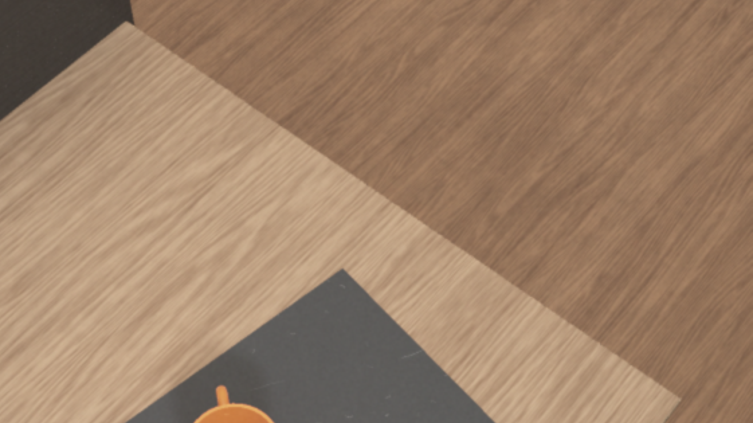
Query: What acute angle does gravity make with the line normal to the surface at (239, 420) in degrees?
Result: 90
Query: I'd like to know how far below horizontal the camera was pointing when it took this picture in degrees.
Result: 55
